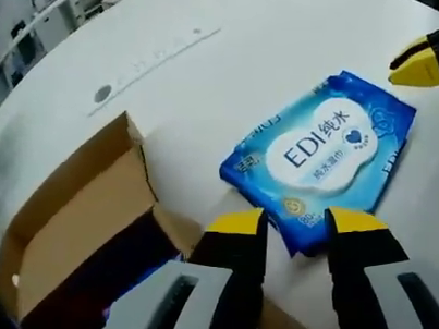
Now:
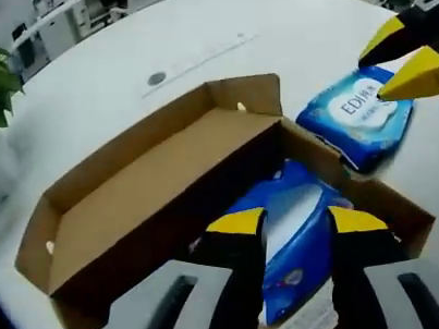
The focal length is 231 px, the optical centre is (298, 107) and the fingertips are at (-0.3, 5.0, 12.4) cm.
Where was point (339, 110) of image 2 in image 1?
[280, 160]
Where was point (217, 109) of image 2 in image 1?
[129, 153]
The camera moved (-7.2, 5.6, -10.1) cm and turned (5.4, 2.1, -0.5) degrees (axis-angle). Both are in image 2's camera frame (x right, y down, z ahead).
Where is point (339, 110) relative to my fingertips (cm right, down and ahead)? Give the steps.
Match in image 1: (280, 160)
Lens distortion: small
With the camera's turn undone = (280, 160) rotated by (-5.4, -2.1, 0.5) degrees = (270, 184)
Parallax in y = 184 - 110 = 74 px
Pixels from centre = 184 - 107 = 77 px
Depth = (focal length × move down - pixels from centre × move ahead) / parallax = (231 × 5.6 - 77 × (-10.1)) / 74 = (1293.6 - (-777.7)) / 74 = 2071.3 / 74 = 28.0 cm
Right of the camera = (x - centre x) × depth / focal length = (339 - 298) × 28.0 / 231 = 5.0 cm
Down from the camera = (y - centre y) × depth / focal length = (110 - 107) × 28.0 / 231 = 0.4 cm
Offset = (right, down, depth) - fingertips = (5.0, 0.4, 28.0) - (-0.3, 5.0, 12.4) = (5.3, -4.6, 15.6) cm
Between the fingers? no
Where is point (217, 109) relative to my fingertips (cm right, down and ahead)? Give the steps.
Match in image 1: (129, 153)
Lens distortion: too large to triangulate
Depth by eye ≈ 30.0 cm
Right of the camera ≈ -11.0 cm
Down from the camera ≈ 0.3 cm
Offset = (right, down, depth) - fingertips = (-11.0, 0.3, 30.0) - (-0.3, 5.0, 12.4) = (-10.7, -4.7, 17.6) cm
Between the fingers? no
